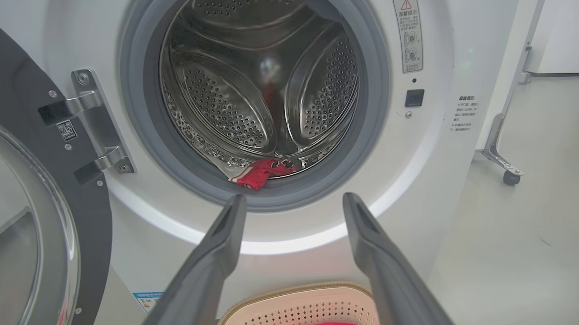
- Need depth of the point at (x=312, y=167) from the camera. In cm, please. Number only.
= 36.6
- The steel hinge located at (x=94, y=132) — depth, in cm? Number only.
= 31.9
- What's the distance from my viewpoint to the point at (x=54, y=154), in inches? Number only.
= 10.1
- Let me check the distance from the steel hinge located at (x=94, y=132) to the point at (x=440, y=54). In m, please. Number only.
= 0.431
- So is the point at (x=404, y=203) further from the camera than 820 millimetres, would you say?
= No
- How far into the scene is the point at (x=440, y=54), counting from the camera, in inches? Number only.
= 10.6
